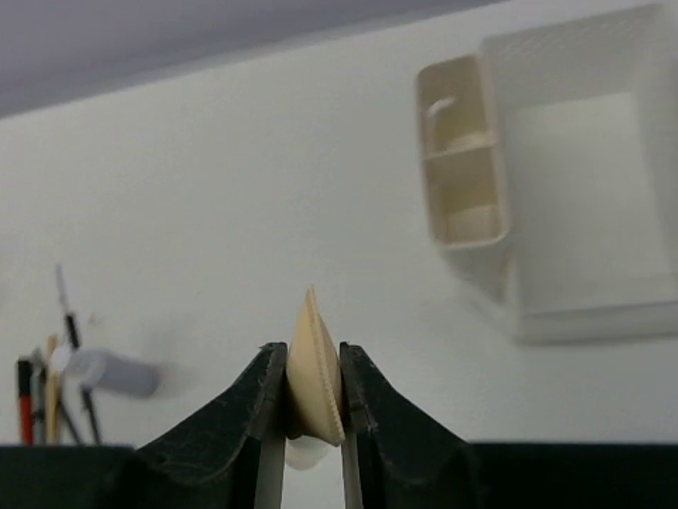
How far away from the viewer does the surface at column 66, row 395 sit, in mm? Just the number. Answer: 487
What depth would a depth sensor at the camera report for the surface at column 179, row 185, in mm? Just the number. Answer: 535
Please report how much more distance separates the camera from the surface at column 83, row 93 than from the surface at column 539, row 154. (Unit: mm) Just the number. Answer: 154
